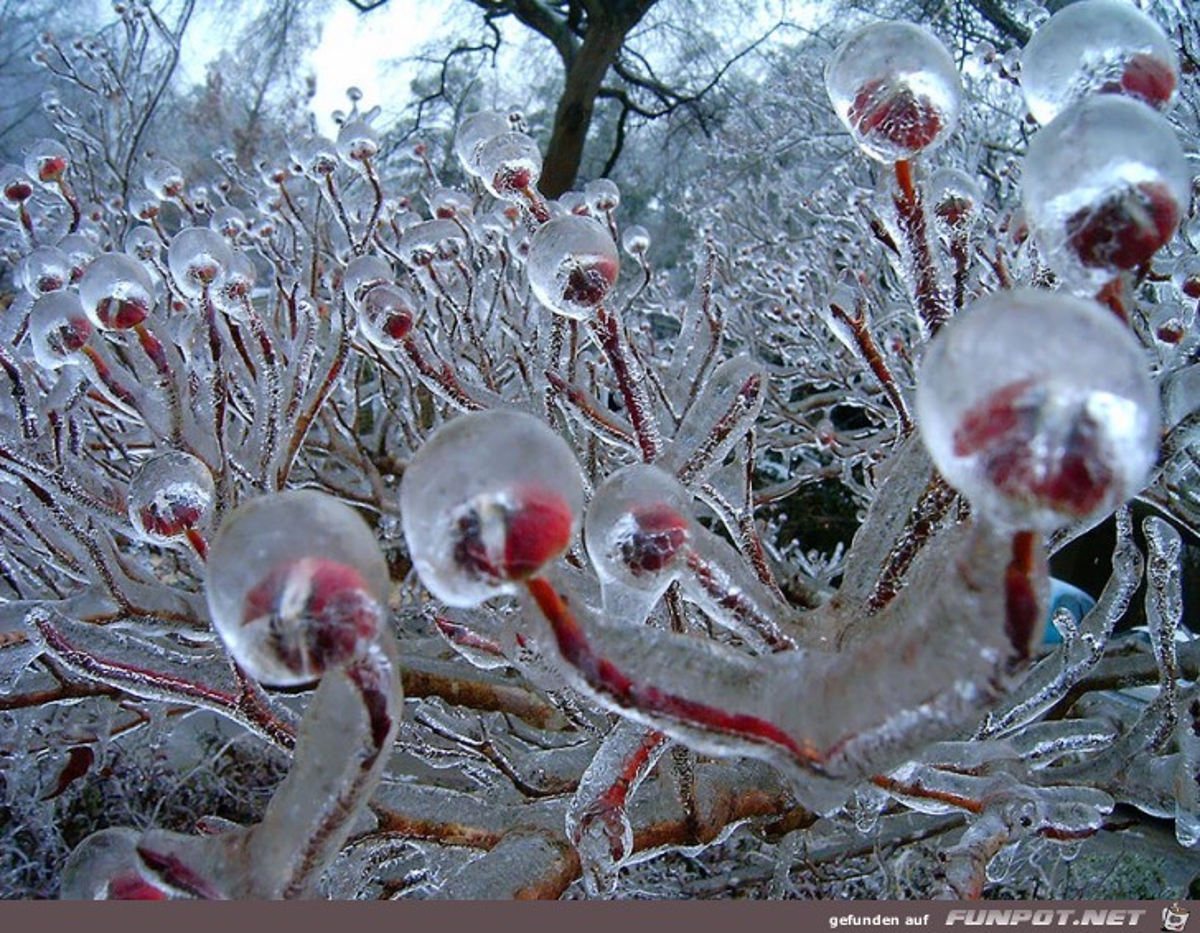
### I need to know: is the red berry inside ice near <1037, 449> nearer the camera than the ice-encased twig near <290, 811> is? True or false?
true

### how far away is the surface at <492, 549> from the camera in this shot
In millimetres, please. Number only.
78

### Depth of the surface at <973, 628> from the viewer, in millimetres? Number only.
76

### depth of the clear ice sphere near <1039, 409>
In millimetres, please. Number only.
68

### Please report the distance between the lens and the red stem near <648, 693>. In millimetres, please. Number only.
86

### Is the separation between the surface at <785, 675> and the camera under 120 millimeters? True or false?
true

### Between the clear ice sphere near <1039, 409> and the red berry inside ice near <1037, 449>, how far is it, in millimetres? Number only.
2

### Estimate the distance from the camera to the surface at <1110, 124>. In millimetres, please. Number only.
79

